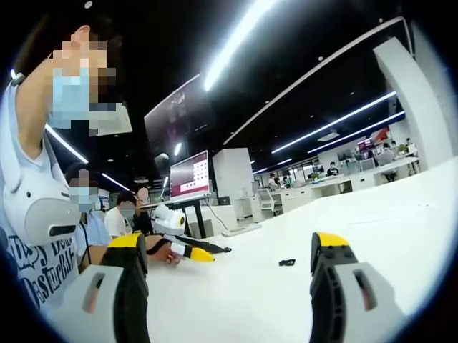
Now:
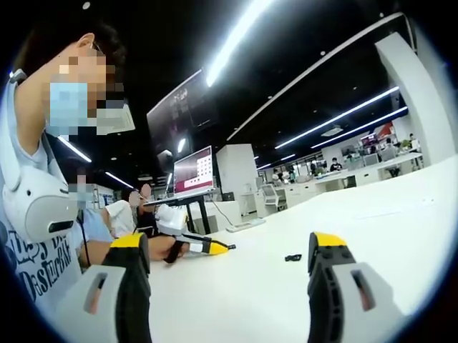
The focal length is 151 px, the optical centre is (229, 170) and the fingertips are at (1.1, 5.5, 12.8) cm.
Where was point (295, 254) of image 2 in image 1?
[289, 259]
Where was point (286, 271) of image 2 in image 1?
[281, 276]
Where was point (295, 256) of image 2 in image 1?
[289, 261]
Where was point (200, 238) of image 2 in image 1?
[196, 241]
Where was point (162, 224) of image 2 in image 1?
[158, 222]
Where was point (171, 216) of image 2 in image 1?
[166, 213]
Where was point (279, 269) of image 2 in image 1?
[274, 273]
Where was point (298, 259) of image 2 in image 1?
[291, 264]
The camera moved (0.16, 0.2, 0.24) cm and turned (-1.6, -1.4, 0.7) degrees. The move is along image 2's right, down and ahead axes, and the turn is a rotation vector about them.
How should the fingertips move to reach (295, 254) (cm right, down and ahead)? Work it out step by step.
Match in image 1: (289, 259)
Lens distortion: too large to triangulate
Estimated depth ≈ 23.4 cm
Right of the camera ≈ 12.7 cm
Down from the camera ≈ 16.1 cm
From the fingertips = (right, down, depth) - fingertips = (12.7, 16.1, 23.4) - (1.1, 5.5, 12.8) = (11.6, 10.6, 10.6) cm
Between the fingers? no
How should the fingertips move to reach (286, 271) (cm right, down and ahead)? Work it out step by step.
Match in image 1: (281, 276)
Lens distortion: too large to triangulate
Estimated depth ≈ 19.6 cm
Right of the camera ≈ 9.6 cm
Down from the camera ≈ 17.0 cm
From the fingertips = (right, down, depth) - fingertips = (9.6, 17.0, 19.6) - (1.1, 5.5, 12.8) = (8.5, 11.5, 6.8) cm
Between the fingers? no
